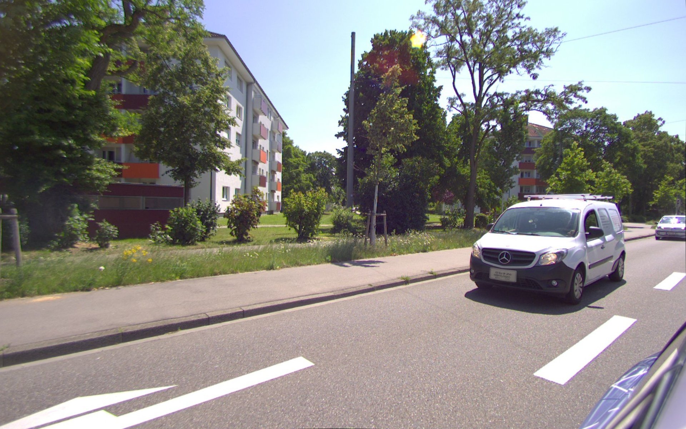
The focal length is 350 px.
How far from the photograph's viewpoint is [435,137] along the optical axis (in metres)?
23.0

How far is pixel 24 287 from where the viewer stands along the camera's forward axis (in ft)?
18.3

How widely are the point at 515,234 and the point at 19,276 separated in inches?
330

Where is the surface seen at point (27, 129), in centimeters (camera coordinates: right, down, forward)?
(-835, -207, 951)

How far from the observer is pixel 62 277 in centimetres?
588

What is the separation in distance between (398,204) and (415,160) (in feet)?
8.35

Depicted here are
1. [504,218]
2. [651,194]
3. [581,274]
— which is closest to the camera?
[581,274]

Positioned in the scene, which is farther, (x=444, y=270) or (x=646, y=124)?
(x=646, y=124)

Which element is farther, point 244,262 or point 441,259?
point 441,259

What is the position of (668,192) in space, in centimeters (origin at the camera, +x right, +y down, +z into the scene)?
(4335, -230, 4661)

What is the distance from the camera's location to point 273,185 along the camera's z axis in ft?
157

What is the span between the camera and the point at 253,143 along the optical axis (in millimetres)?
39568

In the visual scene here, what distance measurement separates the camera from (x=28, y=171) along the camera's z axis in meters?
9.82

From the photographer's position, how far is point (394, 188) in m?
17.4

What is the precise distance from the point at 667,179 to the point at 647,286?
69908 mm

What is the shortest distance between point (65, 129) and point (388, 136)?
382 inches

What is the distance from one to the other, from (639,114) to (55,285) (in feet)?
256

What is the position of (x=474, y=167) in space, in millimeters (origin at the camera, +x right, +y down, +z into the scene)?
(8780, -2643, 22936)

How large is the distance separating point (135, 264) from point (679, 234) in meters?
27.8

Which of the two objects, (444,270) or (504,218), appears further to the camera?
(444,270)

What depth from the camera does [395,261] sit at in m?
9.56

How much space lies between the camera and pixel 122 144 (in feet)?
93.9

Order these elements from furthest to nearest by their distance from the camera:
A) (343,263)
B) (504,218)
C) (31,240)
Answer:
(31,240), (343,263), (504,218)
